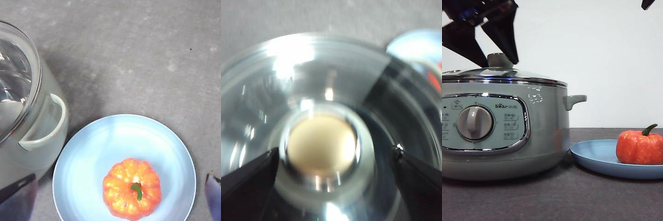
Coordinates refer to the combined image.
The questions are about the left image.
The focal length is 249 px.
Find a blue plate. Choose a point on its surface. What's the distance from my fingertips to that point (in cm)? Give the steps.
Where the fingertips would meet: pixel (121, 180), depth ≈ 13.4 cm
Blue plate: pixel (85, 166), depth ≈ 38.7 cm
Forward = object depth - fingertip depth = 38.7 - 13.4 = 25.3 cm
Right of the fingertips ≈ -5.7 cm
Down from the fingertips ≈ 2.6 cm
Distance = √(forward² + right² + down²) = √(25.3² + (-5.7)² + 2.6²) = 26.1 cm
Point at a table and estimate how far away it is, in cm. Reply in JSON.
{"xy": [190, 66], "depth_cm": 45.6}
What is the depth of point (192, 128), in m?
0.401
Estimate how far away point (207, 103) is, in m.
0.418
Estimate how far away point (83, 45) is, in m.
0.503
